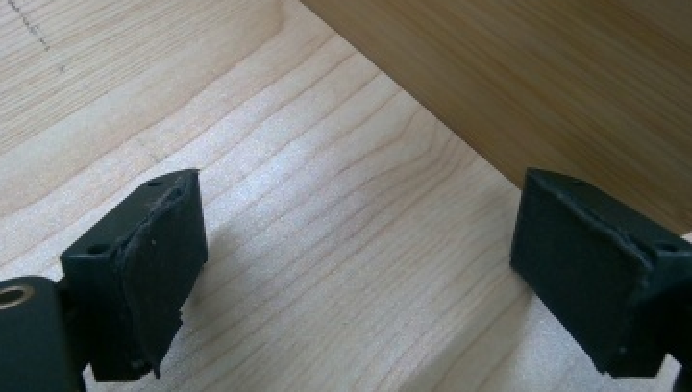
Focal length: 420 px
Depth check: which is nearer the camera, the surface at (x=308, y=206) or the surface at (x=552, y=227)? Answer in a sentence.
The closer one is the surface at (x=552, y=227).
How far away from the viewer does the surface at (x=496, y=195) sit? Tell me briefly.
Close to 4.3 inches.
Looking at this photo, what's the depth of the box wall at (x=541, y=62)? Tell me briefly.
3.3 inches from the camera.
